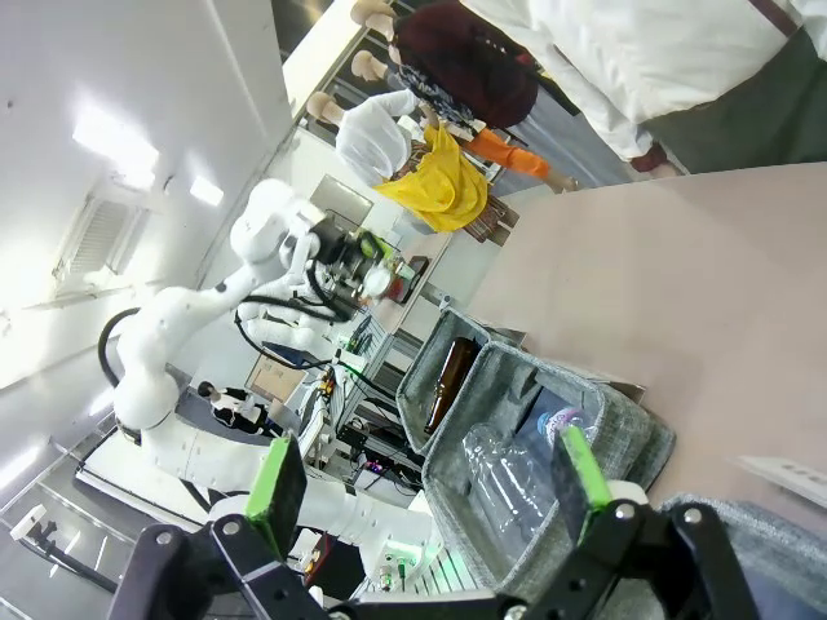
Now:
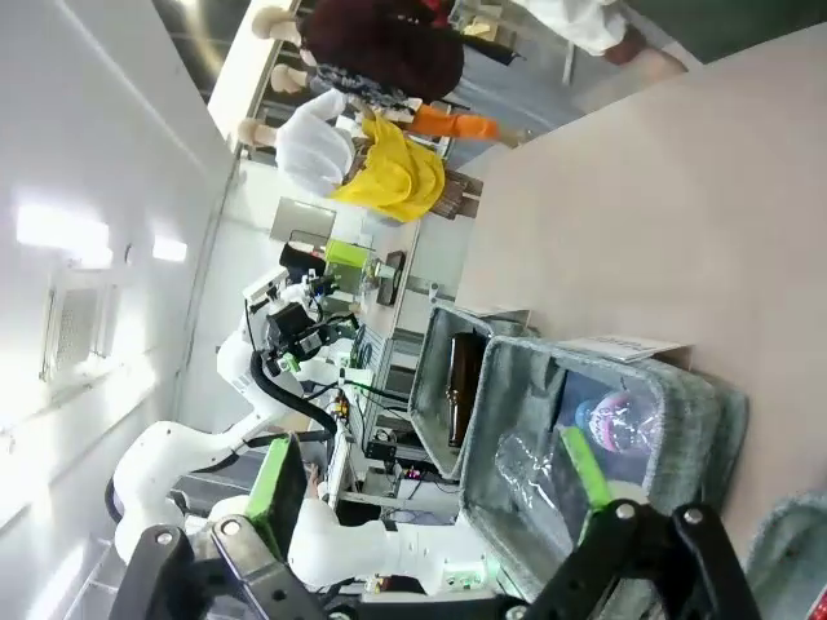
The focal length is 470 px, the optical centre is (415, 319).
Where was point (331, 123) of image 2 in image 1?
[396, 119]
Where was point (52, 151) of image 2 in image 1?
[130, 67]
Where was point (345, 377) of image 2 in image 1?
[340, 358]
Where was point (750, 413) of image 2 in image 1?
[674, 448]
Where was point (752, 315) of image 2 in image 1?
[697, 374]
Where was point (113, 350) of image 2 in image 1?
[126, 270]
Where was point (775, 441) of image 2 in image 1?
[688, 473]
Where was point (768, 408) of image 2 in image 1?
[689, 447]
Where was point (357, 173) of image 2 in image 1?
[407, 174]
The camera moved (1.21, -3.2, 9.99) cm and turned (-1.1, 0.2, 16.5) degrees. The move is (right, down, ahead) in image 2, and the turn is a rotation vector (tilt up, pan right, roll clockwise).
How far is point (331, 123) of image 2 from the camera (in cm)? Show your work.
Same point in image 1: (396, 119)
Lens distortion: too large to triangulate
Estimated depth ≈ 226.6 cm
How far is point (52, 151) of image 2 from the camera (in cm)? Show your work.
Same point in image 1: (130, 67)
Lens distortion: too large to triangulate
Estimated depth ≈ 172.8 cm
